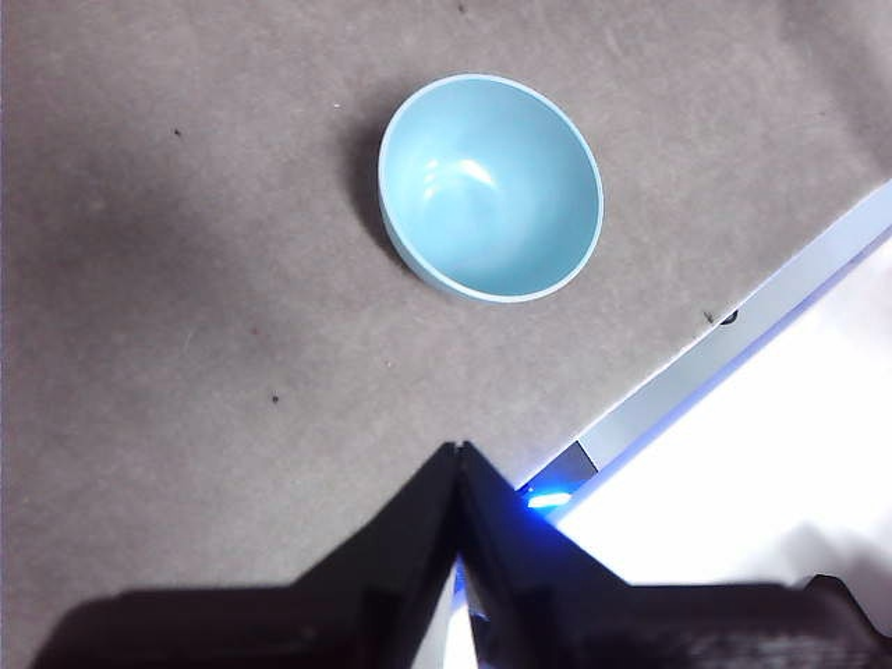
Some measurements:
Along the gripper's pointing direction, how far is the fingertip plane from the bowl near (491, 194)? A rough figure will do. Around 0.27 m forward.
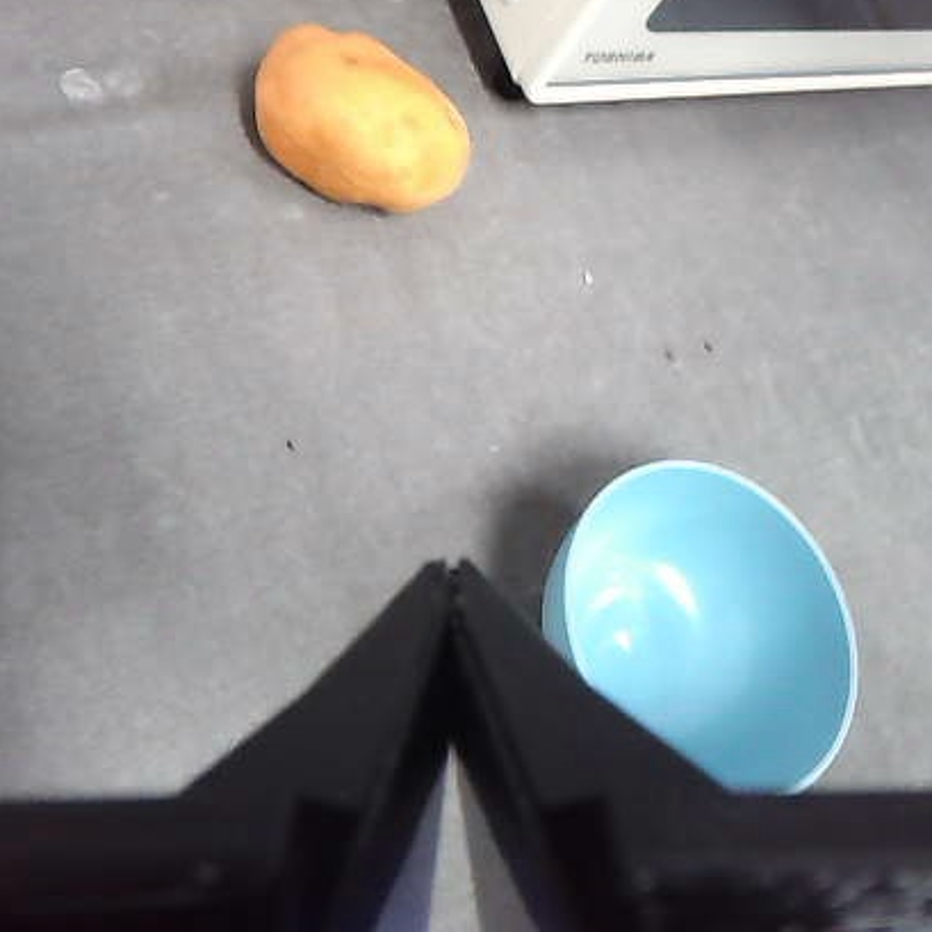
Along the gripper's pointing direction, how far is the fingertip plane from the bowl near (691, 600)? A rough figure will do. Around 0.25 m forward.
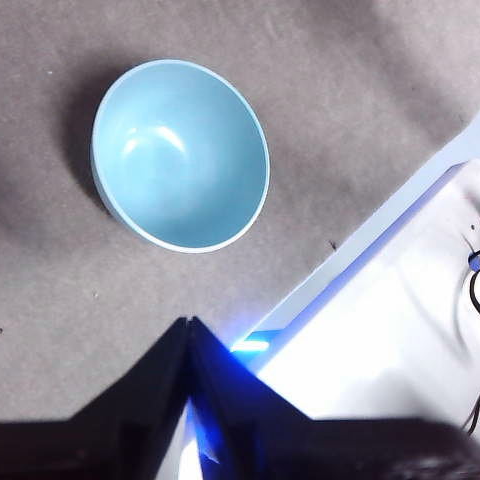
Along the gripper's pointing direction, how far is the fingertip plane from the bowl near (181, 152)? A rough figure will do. Around 0.23 m forward.
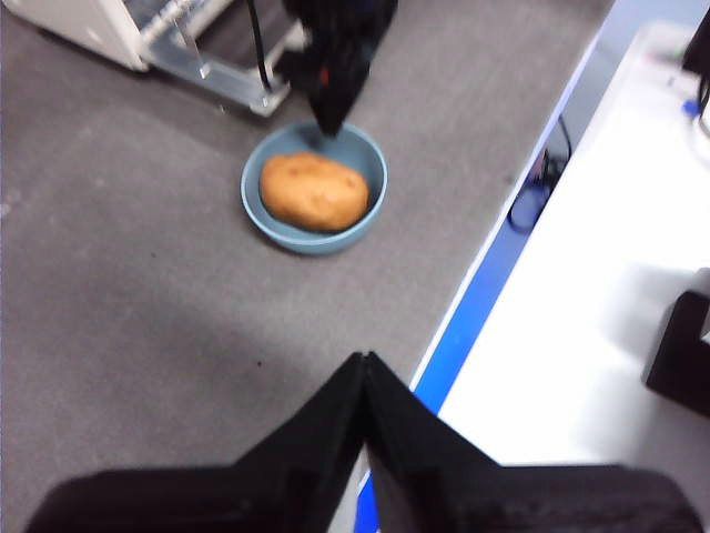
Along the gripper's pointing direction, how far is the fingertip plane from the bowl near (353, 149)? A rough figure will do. Around 0.34 m forward.
